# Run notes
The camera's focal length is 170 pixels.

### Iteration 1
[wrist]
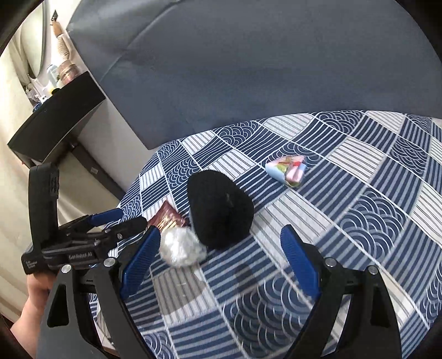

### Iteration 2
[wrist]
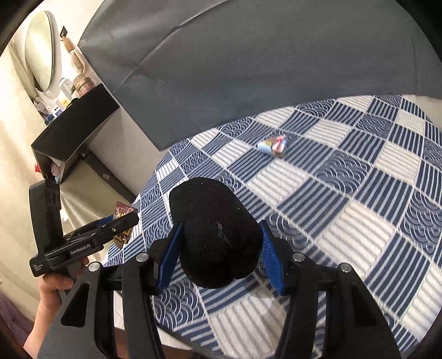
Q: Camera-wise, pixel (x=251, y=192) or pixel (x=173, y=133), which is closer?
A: Pixel (x=251, y=192), by the look of it.
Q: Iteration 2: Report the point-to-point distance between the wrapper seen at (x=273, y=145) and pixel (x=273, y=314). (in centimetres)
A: I'd say 24.6 centimeters.
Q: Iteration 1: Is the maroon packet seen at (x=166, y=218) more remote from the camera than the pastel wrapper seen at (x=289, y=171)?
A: Yes.
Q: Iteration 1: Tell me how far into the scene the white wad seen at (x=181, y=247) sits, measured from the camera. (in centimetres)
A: Maybe 16.8 centimeters.
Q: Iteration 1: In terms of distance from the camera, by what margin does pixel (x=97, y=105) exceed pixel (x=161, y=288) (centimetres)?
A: Estimated 22.5 centimeters.
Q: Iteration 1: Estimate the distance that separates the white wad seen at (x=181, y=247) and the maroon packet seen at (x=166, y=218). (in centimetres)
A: Best guess: 7.0 centimeters.
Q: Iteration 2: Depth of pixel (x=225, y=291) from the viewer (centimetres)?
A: 17.0 centimeters, roughly.
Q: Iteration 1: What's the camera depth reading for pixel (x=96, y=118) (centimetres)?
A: Depth: 51.9 centimeters.
